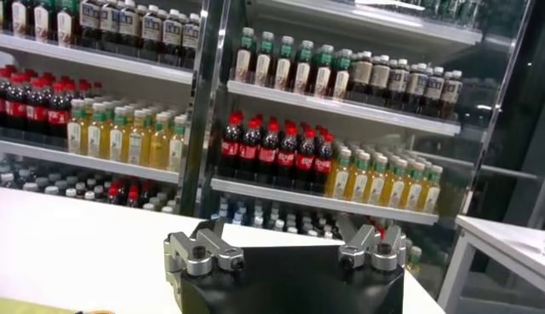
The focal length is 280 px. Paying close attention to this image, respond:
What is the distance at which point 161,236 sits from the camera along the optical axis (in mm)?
460

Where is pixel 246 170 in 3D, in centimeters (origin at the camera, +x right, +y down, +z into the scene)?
(-11.0, 3.7, 106.9)

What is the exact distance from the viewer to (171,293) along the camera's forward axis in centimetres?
34.5

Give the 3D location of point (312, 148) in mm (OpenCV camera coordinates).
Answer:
(136, -46, 1060)

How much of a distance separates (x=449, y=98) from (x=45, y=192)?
1548 mm

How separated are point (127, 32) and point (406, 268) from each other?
135.6cm

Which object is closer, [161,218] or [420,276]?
[161,218]

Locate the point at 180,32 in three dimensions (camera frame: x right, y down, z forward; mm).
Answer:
(-336, -451, 995)

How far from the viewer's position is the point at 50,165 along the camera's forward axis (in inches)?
47.67

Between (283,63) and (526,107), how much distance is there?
5.993 feet

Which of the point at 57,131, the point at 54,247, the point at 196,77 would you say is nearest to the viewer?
the point at 54,247

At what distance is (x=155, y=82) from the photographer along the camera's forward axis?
1278mm

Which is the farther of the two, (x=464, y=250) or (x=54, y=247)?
(x=464, y=250)

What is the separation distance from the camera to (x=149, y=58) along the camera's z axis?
3.325 ft

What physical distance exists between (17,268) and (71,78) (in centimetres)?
123.1

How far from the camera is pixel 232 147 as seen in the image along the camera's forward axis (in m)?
1.039

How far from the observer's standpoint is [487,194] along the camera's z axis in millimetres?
1975

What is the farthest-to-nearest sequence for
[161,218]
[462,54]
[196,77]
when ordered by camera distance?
[462,54]
[196,77]
[161,218]

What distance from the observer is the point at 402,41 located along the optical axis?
3.815 feet

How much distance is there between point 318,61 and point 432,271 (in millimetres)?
929

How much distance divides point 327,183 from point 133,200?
73.7 centimetres

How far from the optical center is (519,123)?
187.5 cm
